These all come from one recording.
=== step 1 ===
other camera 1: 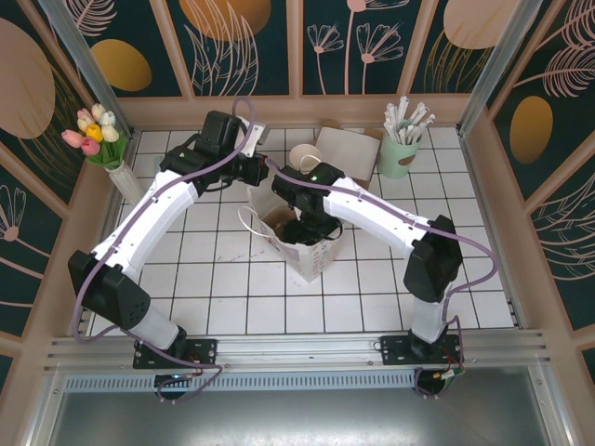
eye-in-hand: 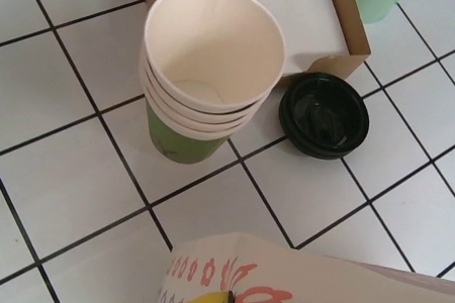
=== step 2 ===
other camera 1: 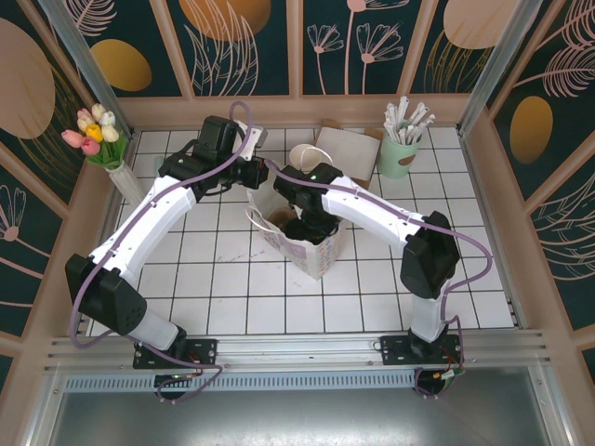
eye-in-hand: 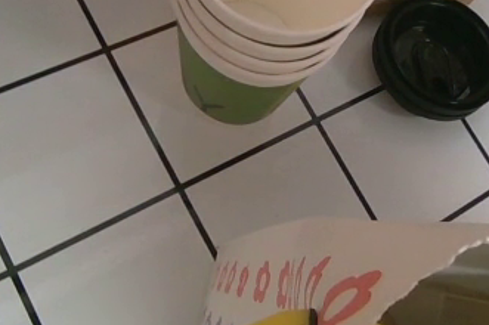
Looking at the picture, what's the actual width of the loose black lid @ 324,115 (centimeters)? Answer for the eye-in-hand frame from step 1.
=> 9.0 cm or so.
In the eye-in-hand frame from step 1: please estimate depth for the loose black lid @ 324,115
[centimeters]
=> It's 41.0 cm away.
